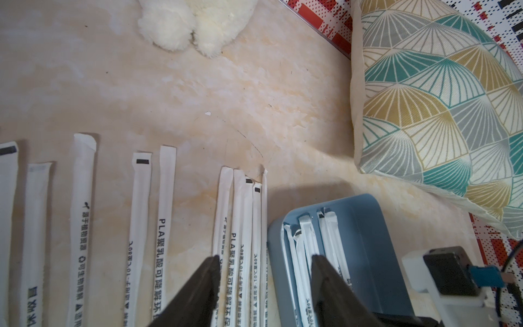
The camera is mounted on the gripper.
- Please report the left/right offset of the storage box at x=368, y=240 from the gripper. (Unit: inches) Tell me briefly.
- Just about 6.3 inches right.
- Would a 2 inches advance of the TCP along its approach vector fall short of the storage box at x=368, y=240? Write 1 for yes and 0 for no.
- 1
